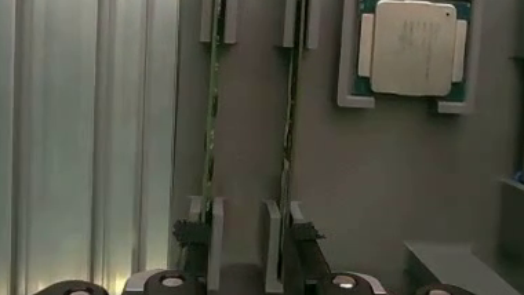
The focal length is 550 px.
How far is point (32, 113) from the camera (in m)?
0.263
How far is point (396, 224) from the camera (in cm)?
26.6
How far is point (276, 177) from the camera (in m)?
0.262
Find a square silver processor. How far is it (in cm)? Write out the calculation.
Position in the image: (414, 35)
Opposite edges: (410, 95), (417, 2)
Apparent span = √((417 - 410)² + (95 - 2)²) = 93 px
Actual span ≈ 4.3 cm
Depth = focal length · actual span / apparent span = 550 · 4.3 / 93 = 25.4 cm
